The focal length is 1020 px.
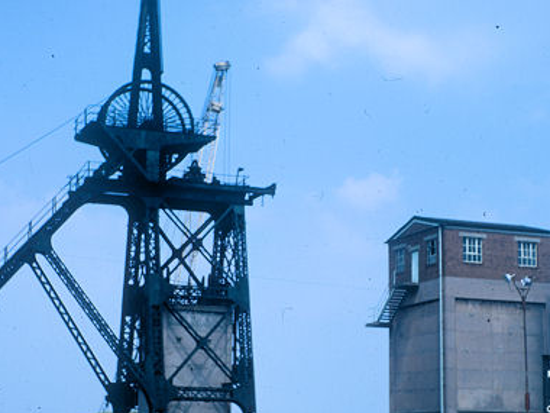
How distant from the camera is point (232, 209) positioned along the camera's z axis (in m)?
46.8

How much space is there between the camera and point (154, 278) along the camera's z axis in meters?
44.7

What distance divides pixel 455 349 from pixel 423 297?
11.7ft

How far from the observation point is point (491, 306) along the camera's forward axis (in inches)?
2076

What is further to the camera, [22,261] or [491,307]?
[491,307]

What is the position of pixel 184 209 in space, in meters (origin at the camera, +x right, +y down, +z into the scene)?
(-4.16, 0.14, 47.04)

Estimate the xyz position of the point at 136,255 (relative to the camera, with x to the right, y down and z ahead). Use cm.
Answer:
(-624, 223, 4622)

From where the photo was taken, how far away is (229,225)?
47479mm

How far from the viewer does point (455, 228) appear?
53.2 metres

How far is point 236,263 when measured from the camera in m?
46.9

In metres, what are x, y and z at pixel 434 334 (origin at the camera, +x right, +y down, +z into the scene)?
(8.22, 6.55, 52.38)

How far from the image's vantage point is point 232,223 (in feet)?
154

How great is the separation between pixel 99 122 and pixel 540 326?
82.4ft

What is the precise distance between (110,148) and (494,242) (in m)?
21.1

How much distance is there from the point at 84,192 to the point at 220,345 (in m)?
9.70

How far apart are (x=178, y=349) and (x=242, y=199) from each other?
7.43 metres

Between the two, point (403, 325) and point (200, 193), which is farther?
point (403, 325)

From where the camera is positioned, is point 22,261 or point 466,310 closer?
point 22,261

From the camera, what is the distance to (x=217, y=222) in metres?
46.9

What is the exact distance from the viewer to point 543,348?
172 ft

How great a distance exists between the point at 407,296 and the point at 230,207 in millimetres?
13215
